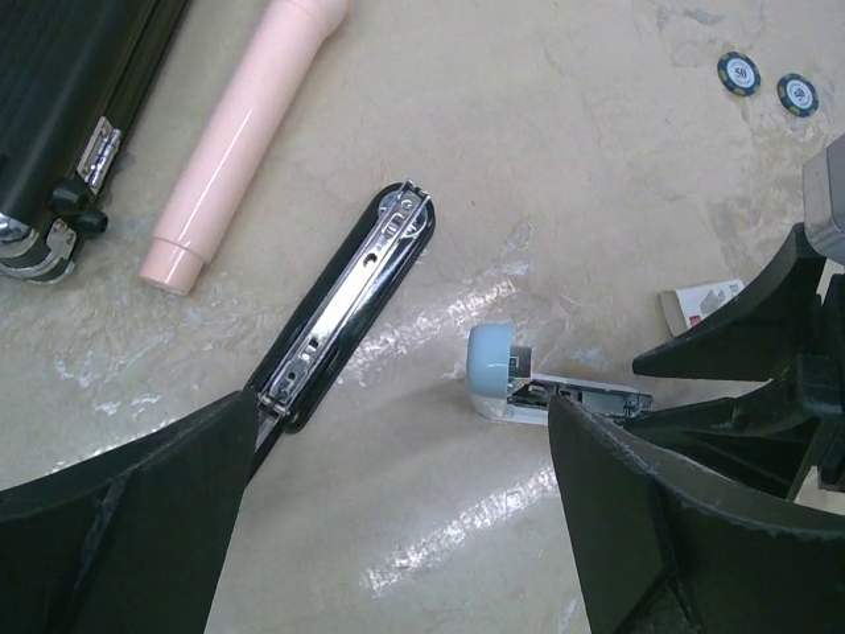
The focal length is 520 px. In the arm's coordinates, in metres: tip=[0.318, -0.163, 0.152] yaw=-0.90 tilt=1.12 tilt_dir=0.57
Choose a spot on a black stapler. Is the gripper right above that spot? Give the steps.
Black stapler: at (345, 304)
Spot straight below the gripper: (357, 433)
Error right in the picture ~ -0.011 m
Error up in the picture ~ 0.063 m
Picture right, in the arm's axes = (cos(yaw), sin(yaw)) = (cos(-0.90), sin(-0.90)) = (0.622, -0.783)
Picture up, in the arm's axes = (-sin(yaw), cos(yaw)) = (0.783, 0.622)
Move = error right * picture right + error up * picture up = -0.011 * (0.622, -0.783) + 0.063 * (0.783, 0.622) = (0.042, 0.048) m
New position = tip + move = (0.318, -0.163) + (0.042, 0.048) = (0.360, -0.115) m
Distance to move = sqrt(0.042**2 + 0.048**2) = 0.064 m
Lined up (within 0.02 m)? 0.064 >= 0.02, so no
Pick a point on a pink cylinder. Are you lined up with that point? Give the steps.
Pink cylinder: at (244, 145)
Spot straight below the gripper: (357, 433)
Error right in the picture ~ -0.068 m
Error up in the picture ~ 0.145 m
Picture right, in the arm's axes = (cos(yaw), sin(yaw)) = (cos(-0.90), sin(-0.90)) = (0.622, -0.783)
Picture up, in the arm's axes = (-sin(yaw), cos(yaw)) = (0.783, 0.622)
Move = error right * picture right + error up * picture up = -0.068 * (0.622, -0.783) + 0.145 * (0.783, 0.622) = (0.071, 0.143) m
New position = tip + move = (0.318, -0.163) + (0.071, 0.143) = (0.389, -0.020) m
Distance to move = sqrt(0.071**2 + 0.143**2) = 0.160 m
Lined up (within 0.02 m)? 0.160 >= 0.02, so no
